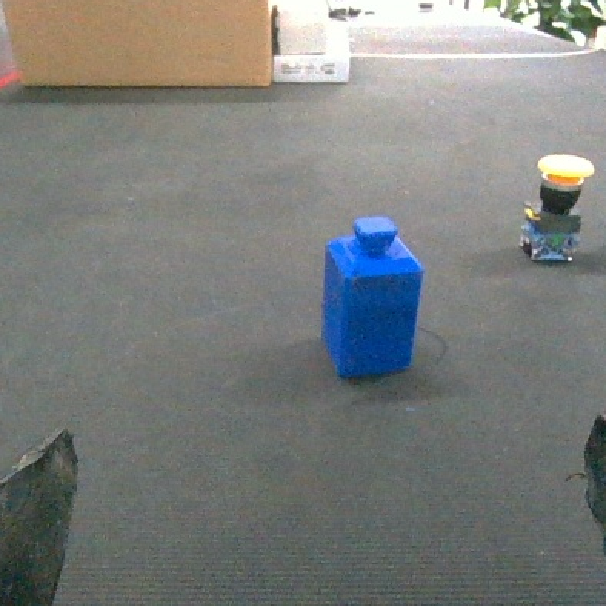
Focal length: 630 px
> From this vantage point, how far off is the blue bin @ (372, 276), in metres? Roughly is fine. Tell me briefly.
Along the camera's viewing axis, the blue bin @ (372, 276) is 0.34 metres out.
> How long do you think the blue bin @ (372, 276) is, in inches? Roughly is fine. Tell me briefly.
The true length of the blue bin @ (372, 276), not its pixel size, is 4 inches.
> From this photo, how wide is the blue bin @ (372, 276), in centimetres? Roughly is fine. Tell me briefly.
The blue bin @ (372, 276) is roughly 6 centimetres across.
